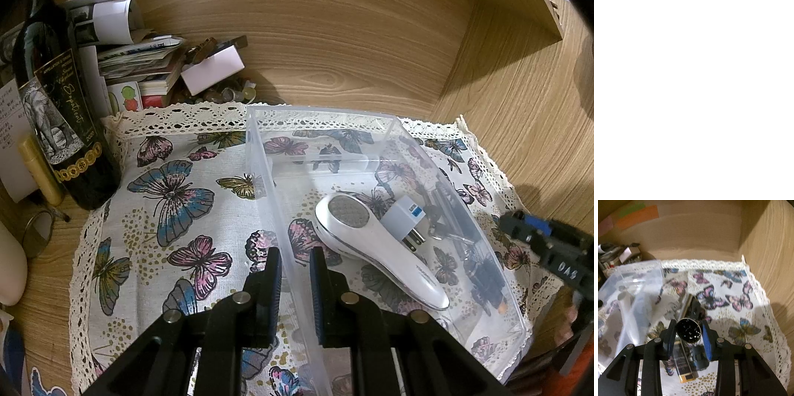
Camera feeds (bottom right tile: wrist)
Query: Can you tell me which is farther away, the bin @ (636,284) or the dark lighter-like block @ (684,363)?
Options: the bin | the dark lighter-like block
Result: the bin
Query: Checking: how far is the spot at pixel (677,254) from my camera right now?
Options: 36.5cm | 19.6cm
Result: 36.5cm
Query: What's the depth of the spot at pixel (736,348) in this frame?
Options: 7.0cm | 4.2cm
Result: 7.0cm
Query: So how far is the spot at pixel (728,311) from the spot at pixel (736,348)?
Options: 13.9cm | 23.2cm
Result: 13.9cm
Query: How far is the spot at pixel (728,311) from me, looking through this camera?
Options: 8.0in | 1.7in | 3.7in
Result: 8.0in
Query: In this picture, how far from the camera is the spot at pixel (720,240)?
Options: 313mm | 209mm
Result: 313mm
